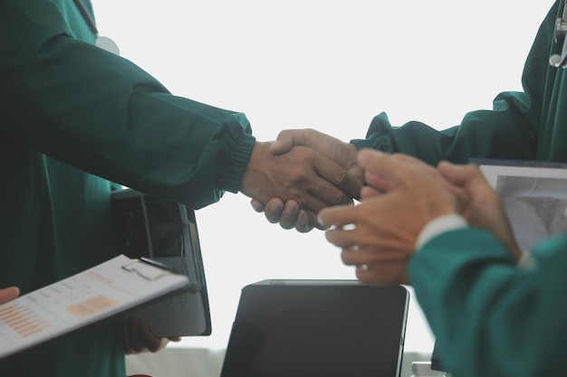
Which has the larger distance to the camera, the clipboard clip or the white shirt cuff @ (440, 227)?

The clipboard clip

